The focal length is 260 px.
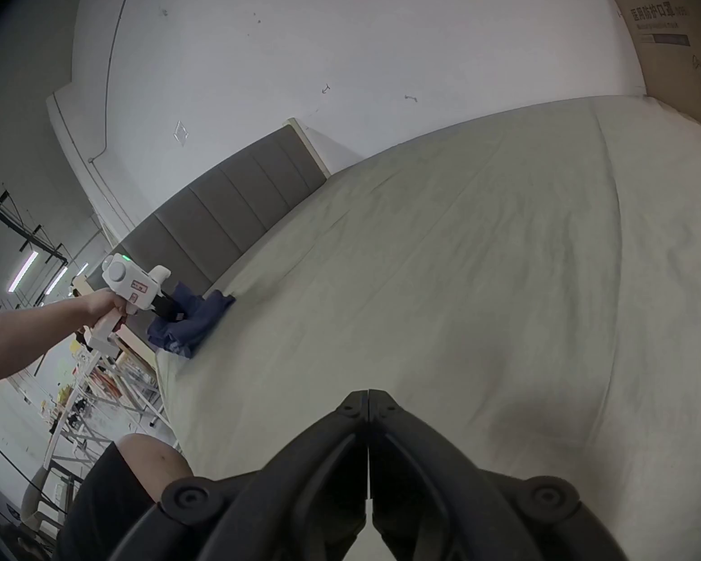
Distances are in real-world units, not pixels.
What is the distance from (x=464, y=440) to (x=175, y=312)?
0.607 m

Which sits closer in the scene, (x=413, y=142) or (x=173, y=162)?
(x=413, y=142)

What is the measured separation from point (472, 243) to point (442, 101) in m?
0.878

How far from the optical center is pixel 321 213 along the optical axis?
0.686 m

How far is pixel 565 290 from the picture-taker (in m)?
0.145

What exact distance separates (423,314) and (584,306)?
131 millimetres

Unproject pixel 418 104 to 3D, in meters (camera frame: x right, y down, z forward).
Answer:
(0.260, -0.704, 0.845)

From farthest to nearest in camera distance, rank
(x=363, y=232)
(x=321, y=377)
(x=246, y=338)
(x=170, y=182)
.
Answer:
(x=170, y=182) → (x=363, y=232) → (x=246, y=338) → (x=321, y=377)

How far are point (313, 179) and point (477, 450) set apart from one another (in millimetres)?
1284

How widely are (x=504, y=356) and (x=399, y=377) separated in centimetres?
7.6

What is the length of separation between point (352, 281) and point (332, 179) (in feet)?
3.117

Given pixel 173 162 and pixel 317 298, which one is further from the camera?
pixel 173 162

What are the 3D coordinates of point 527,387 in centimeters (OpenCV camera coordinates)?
(10.3, 6.3, 11.8)

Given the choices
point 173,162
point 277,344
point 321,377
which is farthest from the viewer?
point 173,162

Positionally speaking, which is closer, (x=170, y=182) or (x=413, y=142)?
(x=413, y=142)

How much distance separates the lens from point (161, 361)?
584mm

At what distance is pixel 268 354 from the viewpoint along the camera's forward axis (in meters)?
0.304

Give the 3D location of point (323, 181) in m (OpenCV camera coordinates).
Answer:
(-0.142, -0.508, 1.261)

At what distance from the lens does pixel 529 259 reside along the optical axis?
187mm

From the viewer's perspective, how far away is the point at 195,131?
59.99 inches

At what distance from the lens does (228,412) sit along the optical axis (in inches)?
10.23

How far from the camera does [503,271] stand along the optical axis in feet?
0.641

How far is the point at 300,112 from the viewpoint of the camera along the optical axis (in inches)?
43.80
